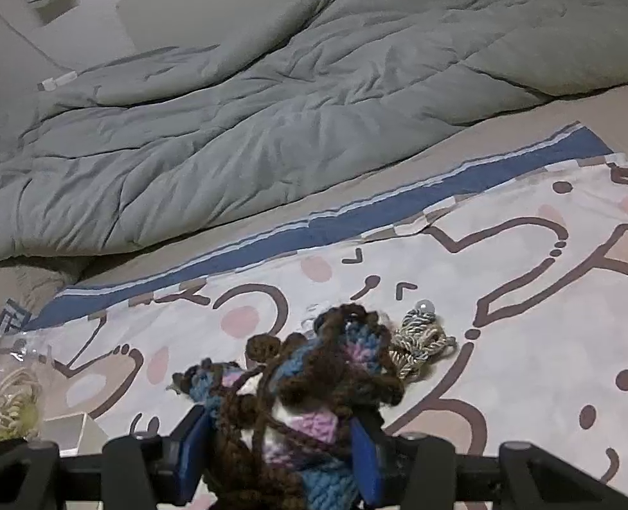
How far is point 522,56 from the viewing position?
25.77 inches

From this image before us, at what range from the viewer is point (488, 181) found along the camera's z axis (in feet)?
1.824

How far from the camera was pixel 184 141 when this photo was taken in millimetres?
773

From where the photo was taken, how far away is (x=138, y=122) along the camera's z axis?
0.861 m

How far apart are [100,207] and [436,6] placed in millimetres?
717

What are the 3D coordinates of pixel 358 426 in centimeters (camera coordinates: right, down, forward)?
(1.1, 4.1, 11.0)

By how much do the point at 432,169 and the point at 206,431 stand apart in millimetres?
589

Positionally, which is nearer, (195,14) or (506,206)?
(506,206)

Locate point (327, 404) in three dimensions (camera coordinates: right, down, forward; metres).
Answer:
(0.004, 0.038, 0.119)

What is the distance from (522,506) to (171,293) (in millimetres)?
563

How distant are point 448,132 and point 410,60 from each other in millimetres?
128

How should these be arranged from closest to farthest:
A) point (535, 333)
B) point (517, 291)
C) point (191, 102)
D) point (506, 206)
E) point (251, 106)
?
1. point (535, 333)
2. point (517, 291)
3. point (506, 206)
4. point (251, 106)
5. point (191, 102)

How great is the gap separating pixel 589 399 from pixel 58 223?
76.2cm

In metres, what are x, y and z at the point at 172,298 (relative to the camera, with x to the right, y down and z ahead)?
(-0.176, 0.053, 0.578)

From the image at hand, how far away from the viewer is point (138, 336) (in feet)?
1.812

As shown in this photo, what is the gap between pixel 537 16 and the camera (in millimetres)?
688

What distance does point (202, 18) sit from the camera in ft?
3.500

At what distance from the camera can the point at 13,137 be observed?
883mm

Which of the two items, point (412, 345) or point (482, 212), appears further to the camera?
point (482, 212)

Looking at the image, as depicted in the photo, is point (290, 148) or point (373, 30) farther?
point (373, 30)

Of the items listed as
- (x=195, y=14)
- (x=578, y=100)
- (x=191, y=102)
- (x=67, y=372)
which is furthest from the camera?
(x=195, y=14)

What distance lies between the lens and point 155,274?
70.3 cm

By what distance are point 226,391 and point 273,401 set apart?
0.016 m
